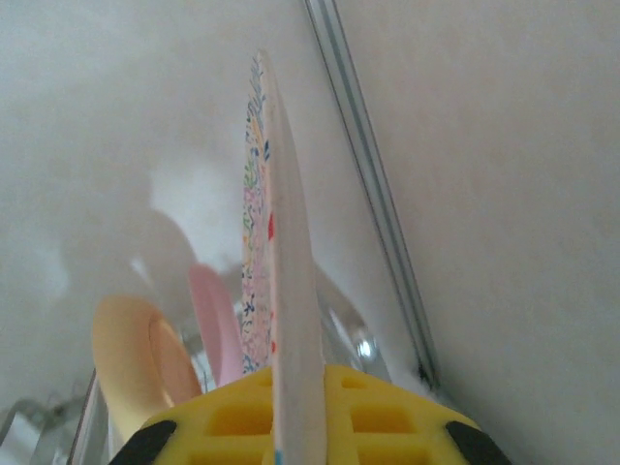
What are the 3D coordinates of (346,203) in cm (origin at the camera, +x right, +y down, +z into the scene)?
(5.9, -5.2, 62.1)

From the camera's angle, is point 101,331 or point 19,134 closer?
point 101,331

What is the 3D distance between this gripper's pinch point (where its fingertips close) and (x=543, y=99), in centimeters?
30.0

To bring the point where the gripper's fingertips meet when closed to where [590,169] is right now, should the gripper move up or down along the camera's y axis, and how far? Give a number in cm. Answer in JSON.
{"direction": "up", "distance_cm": 8.6}

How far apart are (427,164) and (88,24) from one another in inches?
16.58

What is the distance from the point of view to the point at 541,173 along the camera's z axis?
325 mm

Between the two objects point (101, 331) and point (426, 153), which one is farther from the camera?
point (426, 153)

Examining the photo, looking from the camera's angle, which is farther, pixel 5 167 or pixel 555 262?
pixel 5 167

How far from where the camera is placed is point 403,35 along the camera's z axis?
0.398 m

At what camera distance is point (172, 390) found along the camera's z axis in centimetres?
34.7

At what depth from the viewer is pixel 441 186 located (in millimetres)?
471

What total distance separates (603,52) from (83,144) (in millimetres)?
503

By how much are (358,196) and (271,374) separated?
0.558m

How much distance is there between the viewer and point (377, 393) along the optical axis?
0.073 metres

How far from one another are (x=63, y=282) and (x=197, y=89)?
30.5cm

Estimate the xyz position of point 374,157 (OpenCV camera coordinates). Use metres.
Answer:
(0.097, -0.118, 0.574)

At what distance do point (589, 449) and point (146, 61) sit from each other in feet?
2.282

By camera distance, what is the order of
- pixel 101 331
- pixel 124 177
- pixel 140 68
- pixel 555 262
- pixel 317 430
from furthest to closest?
1. pixel 124 177
2. pixel 140 68
3. pixel 555 262
4. pixel 101 331
5. pixel 317 430

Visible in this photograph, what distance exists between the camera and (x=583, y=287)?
33.9 cm

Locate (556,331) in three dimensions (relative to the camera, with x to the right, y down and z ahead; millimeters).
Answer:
(261, 102, 399)

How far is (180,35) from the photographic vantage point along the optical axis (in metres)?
0.456

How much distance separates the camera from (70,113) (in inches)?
17.20

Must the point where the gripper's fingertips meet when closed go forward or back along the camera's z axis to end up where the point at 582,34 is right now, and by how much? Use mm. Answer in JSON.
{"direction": "forward", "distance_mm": 150}

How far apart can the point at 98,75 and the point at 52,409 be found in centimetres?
41.5

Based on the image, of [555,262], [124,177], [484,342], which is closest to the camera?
[555,262]

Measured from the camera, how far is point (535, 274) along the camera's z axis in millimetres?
389

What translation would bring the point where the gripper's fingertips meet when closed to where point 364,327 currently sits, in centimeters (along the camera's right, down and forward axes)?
(5.1, 5.1, 26.5)
